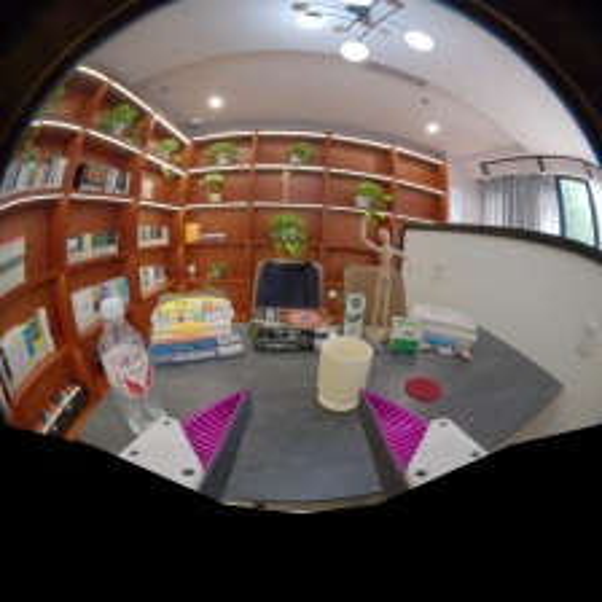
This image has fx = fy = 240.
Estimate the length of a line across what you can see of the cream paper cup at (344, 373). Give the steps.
Real span ≈ 8.0 cm
Endpoints: (317, 370), (365, 377)
Apparent span = sqrt((365 - 317)^2 + (377 - 370)^2) = 49 px
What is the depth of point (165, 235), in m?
2.276
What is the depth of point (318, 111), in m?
1.811
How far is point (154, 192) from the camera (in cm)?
197.1
